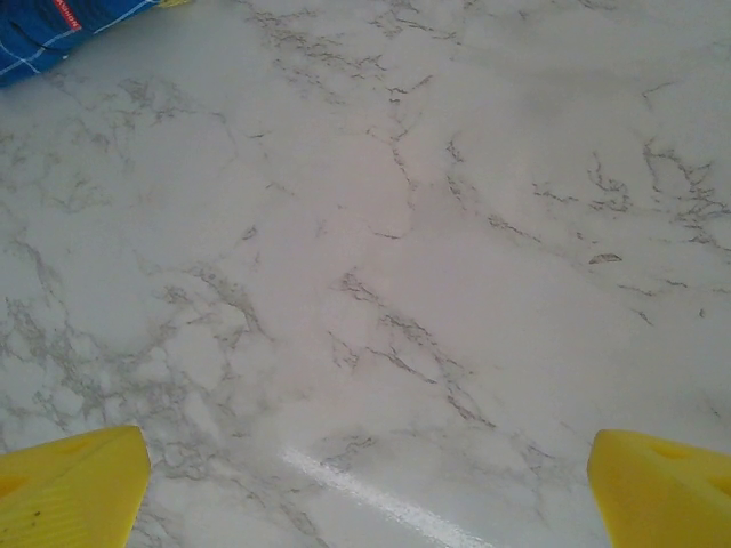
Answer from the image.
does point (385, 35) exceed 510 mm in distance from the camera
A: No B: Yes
A
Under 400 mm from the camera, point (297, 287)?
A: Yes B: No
A
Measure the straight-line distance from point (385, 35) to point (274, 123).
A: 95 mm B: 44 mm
A
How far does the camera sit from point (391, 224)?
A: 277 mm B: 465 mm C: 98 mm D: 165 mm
A
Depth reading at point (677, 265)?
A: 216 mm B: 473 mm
A
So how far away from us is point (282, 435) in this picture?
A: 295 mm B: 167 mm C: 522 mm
A
